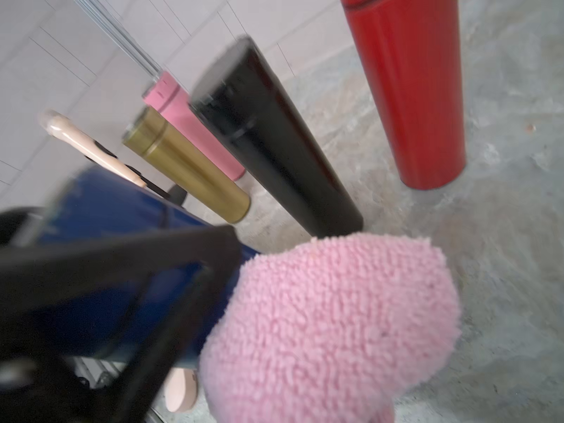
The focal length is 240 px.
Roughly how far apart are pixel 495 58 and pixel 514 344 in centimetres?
31.8

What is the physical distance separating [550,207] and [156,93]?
20.24 inches

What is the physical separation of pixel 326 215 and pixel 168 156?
252 mm

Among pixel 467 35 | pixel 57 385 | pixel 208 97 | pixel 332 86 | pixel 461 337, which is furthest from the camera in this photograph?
pixel 332 86

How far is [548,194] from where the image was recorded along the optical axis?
0.726 ft

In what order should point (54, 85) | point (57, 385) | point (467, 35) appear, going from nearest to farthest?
point (57, 385) → point (467, 35) → point (54, 85)

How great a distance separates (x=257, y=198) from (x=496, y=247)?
34.7cm

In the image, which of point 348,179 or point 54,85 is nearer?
point 348,179

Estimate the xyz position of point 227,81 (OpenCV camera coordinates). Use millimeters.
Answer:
(-36, -78, 156)

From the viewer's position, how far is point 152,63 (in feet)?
2.435

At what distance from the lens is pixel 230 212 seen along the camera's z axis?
0.447 m

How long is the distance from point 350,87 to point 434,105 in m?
0.295

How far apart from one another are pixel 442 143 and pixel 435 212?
0.070 m

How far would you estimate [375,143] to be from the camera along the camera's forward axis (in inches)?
14.27

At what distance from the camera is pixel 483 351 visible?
0.628 feet

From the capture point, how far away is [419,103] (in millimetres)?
203

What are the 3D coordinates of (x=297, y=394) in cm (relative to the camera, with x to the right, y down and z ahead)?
(0.3, 3.9, 5.3)

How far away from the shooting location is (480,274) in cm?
21.8

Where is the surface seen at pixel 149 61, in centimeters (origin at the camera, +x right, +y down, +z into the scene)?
(-41.1, -43.0, 73.8)

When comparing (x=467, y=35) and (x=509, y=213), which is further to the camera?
(x=467, y=35)

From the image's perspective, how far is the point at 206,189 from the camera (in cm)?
40.5

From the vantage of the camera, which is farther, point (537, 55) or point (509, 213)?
point (537, 55)

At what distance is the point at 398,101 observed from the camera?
20.7 cm
